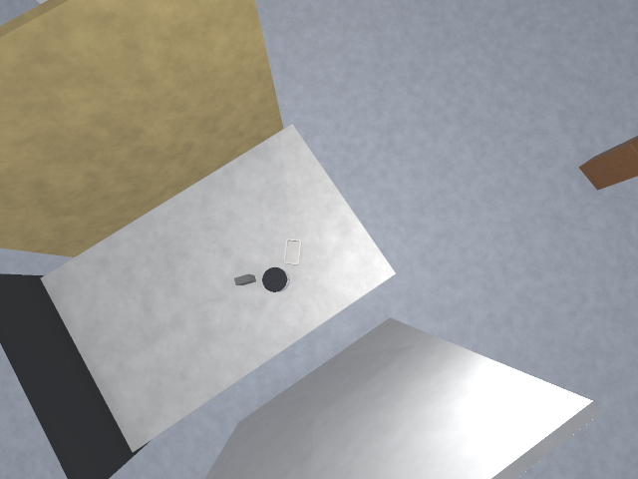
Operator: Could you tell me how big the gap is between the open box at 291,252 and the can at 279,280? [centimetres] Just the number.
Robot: 2
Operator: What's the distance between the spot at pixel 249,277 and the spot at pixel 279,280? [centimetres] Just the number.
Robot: 9
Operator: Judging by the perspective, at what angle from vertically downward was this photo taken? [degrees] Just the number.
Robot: 9
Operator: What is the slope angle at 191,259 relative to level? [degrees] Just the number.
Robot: 0
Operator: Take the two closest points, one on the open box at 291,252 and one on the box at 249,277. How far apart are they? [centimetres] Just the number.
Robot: 11
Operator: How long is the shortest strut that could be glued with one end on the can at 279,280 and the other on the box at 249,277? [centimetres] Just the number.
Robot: 4
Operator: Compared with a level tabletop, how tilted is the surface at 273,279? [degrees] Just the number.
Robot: 0
